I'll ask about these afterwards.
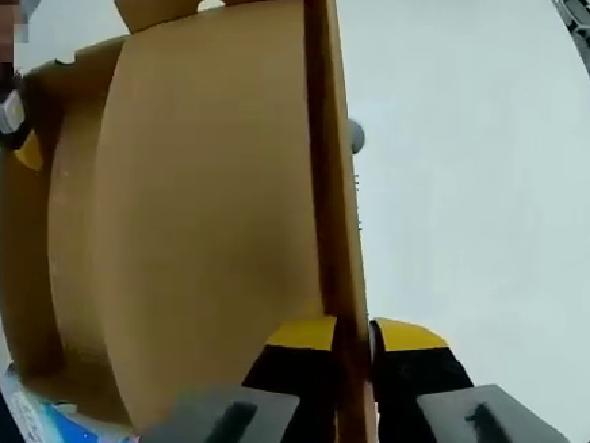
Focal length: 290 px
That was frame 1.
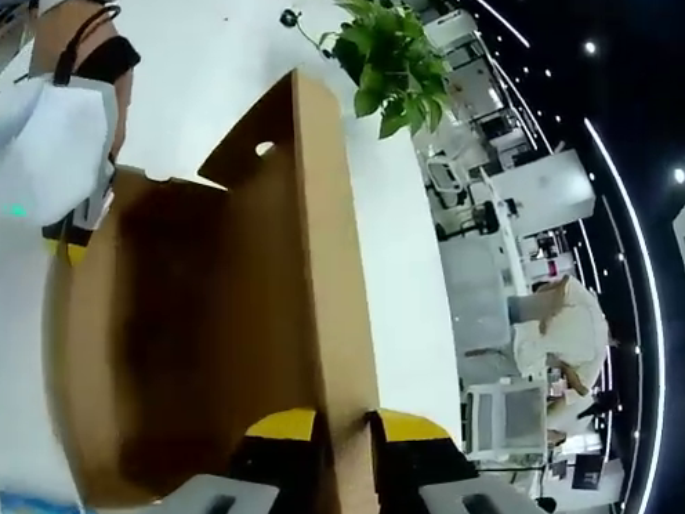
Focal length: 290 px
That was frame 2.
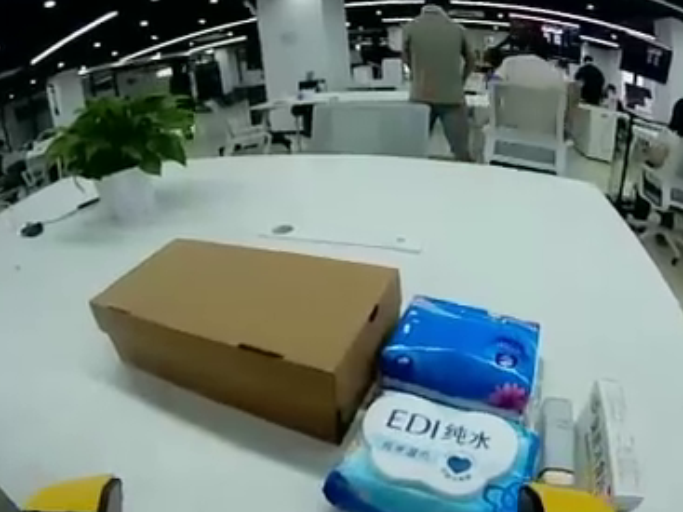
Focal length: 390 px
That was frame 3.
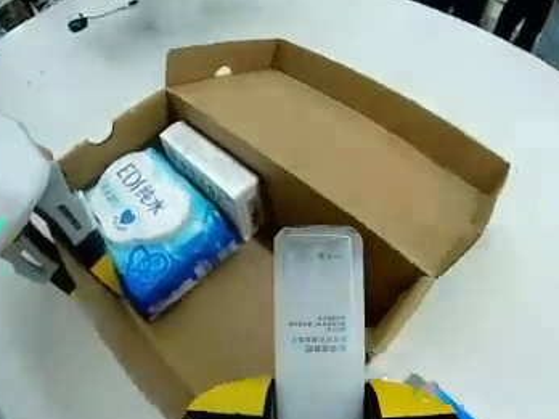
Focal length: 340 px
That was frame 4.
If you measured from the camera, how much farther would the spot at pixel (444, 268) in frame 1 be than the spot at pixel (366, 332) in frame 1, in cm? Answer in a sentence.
The difference in camera distance, the spot at pixel (444, 268) in frame 1 minus the spot at pixel (366, 332) in frame 1, is 15.3 cm.

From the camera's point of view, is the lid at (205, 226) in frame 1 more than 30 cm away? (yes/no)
no

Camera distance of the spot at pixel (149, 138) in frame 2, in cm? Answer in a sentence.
Judging by eye, the spot at pixel (149, 138) in frame 2 is 31.0 cm from the camera.

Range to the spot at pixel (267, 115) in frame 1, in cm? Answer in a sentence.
In camera coordinates, the spot at pixel (267, 115) in frame 1 has a depth of 14.3 cm.

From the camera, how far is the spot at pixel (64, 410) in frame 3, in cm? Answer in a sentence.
The spot at pixel (64, 410) in frame 3 lies at roughly 33.4 cm from the camera.

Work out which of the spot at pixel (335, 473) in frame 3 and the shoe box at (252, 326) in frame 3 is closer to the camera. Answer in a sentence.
Between the spot at pixel (335, 473) in frame 3 and the shoe box at (252, 326) in frame 3, the one that comes first in depth is the spot at pixel (335, 473) in frame 3.

